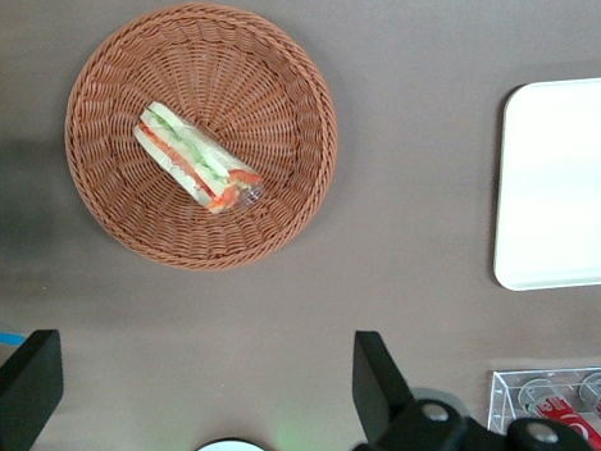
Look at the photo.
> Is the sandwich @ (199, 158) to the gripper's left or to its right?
Relative to the end effector, the sandwich @ (199, 158) falls on the left.
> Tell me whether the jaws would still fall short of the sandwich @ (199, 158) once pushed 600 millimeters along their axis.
Nope
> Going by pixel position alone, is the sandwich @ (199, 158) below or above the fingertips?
In the image, the sandwich @ (199, 158) is above the fingertips.
